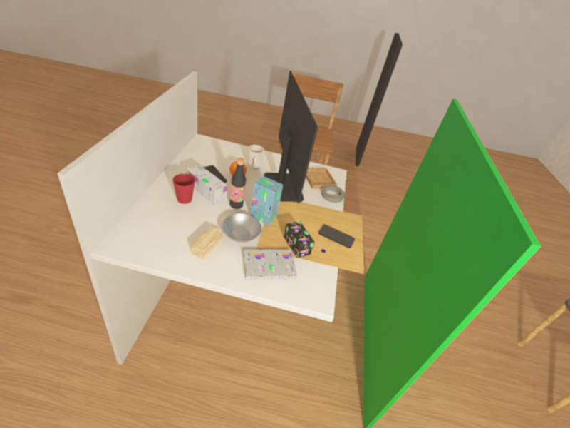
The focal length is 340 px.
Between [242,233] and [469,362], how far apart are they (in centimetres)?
160.1

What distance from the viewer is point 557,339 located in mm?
2215

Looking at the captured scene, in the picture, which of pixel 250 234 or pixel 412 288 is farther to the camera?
pixel 412 288

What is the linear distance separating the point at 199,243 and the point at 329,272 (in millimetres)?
490

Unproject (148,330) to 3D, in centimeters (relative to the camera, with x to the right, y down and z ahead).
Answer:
(-72.4, 61.8, 180.8)

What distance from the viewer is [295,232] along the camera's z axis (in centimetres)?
129.9

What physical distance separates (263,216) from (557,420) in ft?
6.298

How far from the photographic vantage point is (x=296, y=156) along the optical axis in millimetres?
1382

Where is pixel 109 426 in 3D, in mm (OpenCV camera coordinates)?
(-751, 910, 1458)

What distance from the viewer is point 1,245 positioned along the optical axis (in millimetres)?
2055

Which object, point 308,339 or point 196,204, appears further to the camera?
point 308,339

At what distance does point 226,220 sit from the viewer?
134.9 centimetres

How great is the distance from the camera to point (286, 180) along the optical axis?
5.452ft

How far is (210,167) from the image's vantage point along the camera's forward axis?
164.4 cm

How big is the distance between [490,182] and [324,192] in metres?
0.726

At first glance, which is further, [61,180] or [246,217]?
[246,217]

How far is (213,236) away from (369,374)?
1.112 m

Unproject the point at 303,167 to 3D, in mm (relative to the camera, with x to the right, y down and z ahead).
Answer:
(69, -176, 1286)

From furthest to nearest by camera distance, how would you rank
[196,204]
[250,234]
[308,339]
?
[308,339] > [196,204] > [250,234]

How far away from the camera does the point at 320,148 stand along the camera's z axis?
2.672 meters

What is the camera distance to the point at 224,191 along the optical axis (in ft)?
4.788

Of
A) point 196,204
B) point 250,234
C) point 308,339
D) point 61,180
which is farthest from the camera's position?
point 308,339

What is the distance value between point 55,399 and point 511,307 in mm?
2728
